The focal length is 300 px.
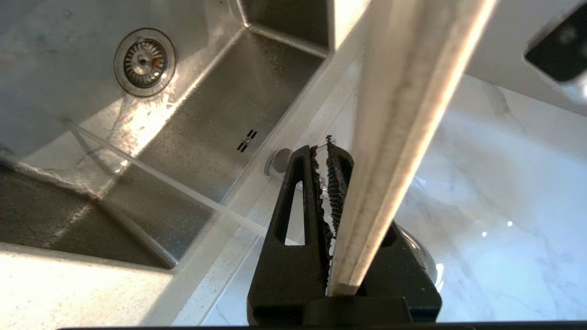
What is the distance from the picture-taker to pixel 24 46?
35.3 centimetres

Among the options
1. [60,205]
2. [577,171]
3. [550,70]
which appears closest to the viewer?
[550,70]

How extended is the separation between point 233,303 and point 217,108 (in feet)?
1.207

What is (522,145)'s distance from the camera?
1.907ft

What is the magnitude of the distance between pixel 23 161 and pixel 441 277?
67.3 cm

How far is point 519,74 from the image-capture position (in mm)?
598

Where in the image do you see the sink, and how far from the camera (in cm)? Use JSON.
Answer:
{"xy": [220, 115], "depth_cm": 57.4}

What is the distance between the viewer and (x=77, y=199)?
18.79 inches

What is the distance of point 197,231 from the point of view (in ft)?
1.632

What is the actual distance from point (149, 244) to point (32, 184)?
183 millimetres

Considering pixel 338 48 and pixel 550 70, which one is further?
pixel 338 48

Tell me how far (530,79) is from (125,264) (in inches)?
31.18

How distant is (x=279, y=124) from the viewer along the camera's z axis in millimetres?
553

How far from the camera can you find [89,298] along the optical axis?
32.0cm

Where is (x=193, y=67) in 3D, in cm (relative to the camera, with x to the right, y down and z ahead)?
(-19.4, -19.6, 57.9)

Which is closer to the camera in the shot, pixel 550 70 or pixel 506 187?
pixel 550 70

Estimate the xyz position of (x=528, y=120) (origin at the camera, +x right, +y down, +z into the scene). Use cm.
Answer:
(49.4, -9.6, 60.1)

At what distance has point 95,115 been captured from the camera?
18.14 inches
